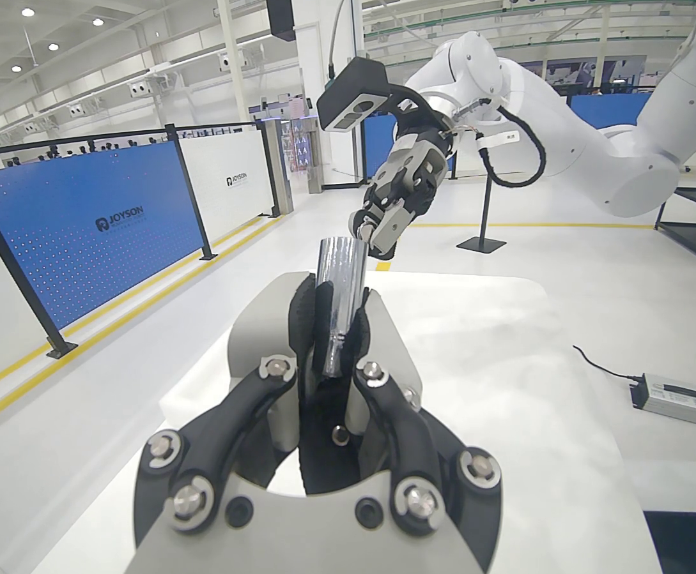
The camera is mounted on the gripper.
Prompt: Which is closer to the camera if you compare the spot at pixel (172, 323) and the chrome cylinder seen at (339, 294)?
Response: The chrome cylinder seen at (339, 294).

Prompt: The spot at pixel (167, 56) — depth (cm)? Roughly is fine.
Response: 509 centimeters.

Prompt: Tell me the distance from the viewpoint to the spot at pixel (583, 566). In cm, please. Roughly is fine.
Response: 26 centimeters.

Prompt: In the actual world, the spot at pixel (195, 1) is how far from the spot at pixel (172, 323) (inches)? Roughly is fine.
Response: 235 inches.

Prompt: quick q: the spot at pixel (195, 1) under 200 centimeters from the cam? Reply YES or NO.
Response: NO.

